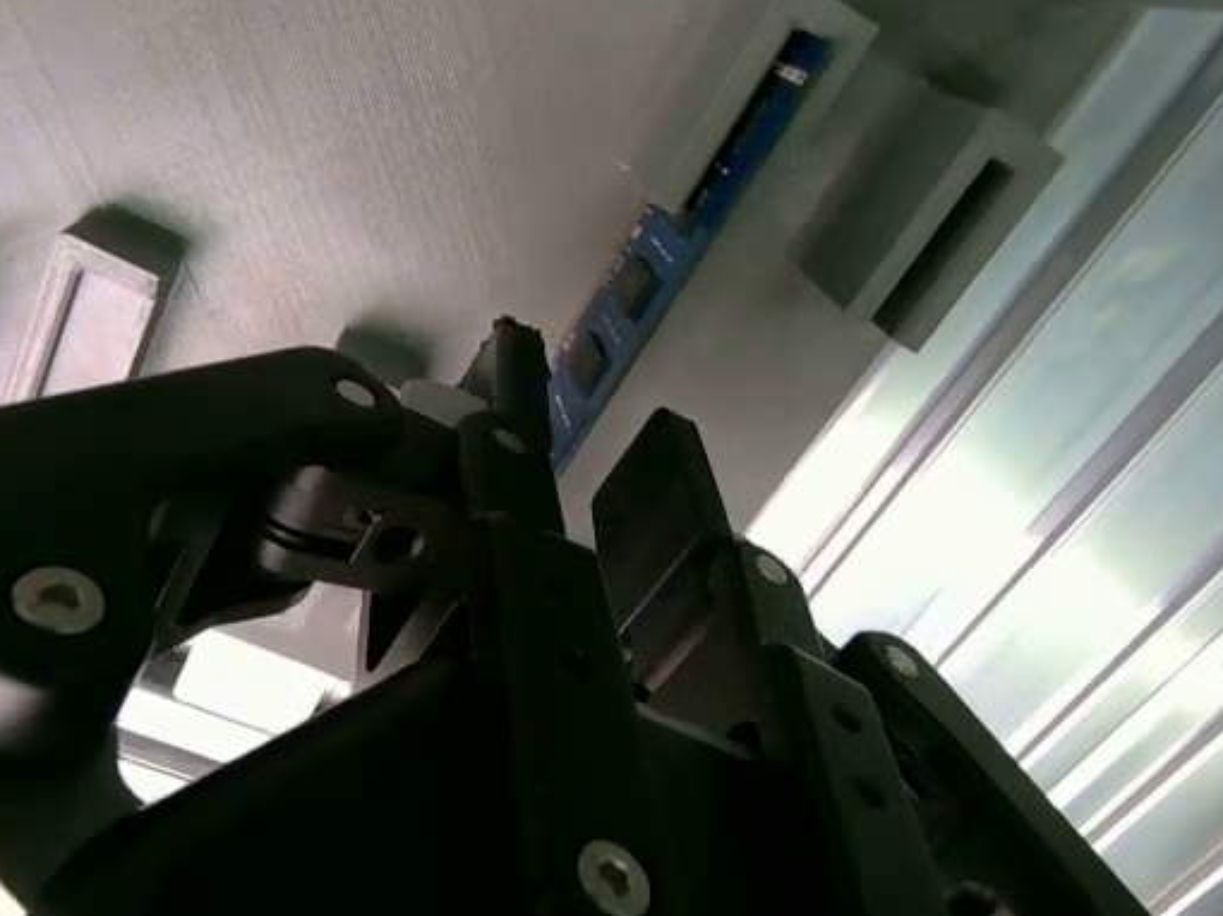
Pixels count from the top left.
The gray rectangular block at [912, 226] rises 2.6 centimeters from the tabletop.
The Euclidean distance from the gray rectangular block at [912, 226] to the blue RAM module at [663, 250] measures 3.7 centimeters.
